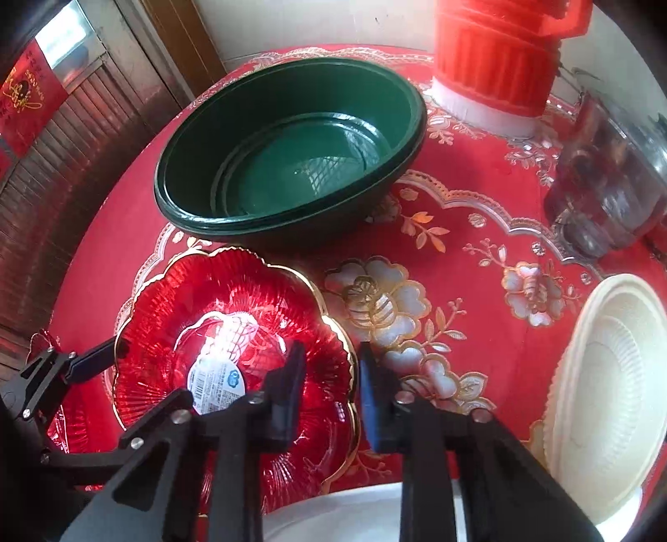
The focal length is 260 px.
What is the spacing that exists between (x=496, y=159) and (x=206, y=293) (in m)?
0.241

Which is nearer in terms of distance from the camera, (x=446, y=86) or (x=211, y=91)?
(x=446, y=86)

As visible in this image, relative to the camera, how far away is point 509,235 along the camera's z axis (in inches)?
5.47

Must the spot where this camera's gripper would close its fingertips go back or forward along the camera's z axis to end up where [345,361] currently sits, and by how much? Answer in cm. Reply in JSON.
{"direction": "back", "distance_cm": 2.2}

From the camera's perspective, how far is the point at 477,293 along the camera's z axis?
131 millimetres

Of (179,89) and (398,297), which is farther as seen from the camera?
(179,89)

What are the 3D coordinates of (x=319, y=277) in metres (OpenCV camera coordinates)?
(-0.007, -0.003, 0.152)

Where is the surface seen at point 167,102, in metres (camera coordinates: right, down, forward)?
(-0.394, -0.436, 0.412)

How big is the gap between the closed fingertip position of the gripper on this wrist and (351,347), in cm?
2.4

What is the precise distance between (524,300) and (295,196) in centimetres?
16.5

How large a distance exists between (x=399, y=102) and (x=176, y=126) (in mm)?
340

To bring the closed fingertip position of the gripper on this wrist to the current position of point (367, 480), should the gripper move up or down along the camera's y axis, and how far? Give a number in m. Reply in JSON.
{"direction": "down", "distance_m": 0.068}

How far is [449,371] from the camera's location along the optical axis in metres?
0.120

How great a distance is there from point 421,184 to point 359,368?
13.1cm

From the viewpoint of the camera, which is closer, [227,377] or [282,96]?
[227,377]

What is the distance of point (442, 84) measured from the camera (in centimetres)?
17.4

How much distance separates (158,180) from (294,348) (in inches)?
5.21

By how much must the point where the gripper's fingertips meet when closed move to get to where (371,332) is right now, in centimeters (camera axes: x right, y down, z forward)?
(2.1, -1.0, 0.6)

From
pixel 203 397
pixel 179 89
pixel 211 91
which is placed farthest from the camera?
pixel 179 89

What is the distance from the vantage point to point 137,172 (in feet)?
0.849

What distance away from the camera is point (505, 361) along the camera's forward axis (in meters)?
0.114

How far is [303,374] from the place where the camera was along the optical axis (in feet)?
0.329

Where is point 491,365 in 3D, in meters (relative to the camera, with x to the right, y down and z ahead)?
(0.088, 0.046, 0.116)

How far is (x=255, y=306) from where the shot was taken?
146 mm

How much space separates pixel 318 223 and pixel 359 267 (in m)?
0.052

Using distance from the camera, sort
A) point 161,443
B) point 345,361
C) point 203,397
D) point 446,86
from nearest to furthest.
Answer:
point 161,443, point 345,361, point 203,397, point 446,86

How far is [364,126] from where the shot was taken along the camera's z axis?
0.177m
